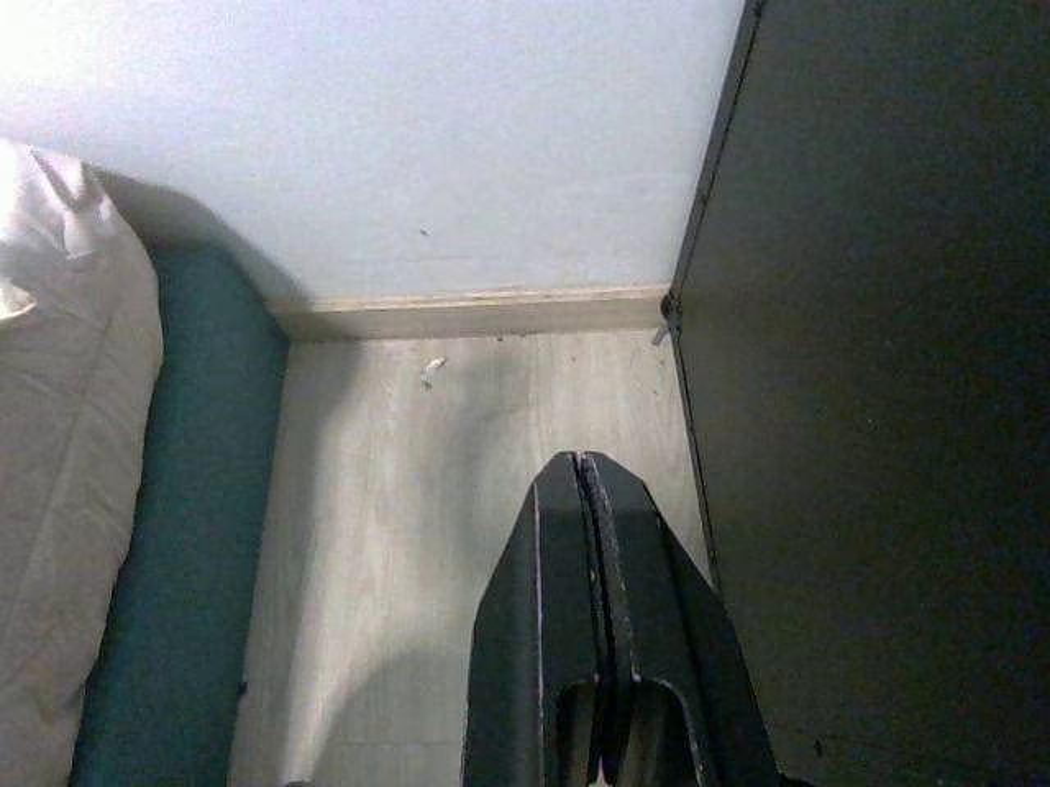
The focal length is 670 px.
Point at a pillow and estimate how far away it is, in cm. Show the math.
Location: (77, 291)
Edge pixels: (80, 163), (80, 718)
Size in the image = 718 − 163 = 555 px
Actual size ≈ 42.0 cm
Depth = focal length × actual size ÷ size in the image = 670 × 42.0 ÷ 555 = 50.7 cm
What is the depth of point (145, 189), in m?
0.624
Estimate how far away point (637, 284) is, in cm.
77.5
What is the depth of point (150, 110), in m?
0.544
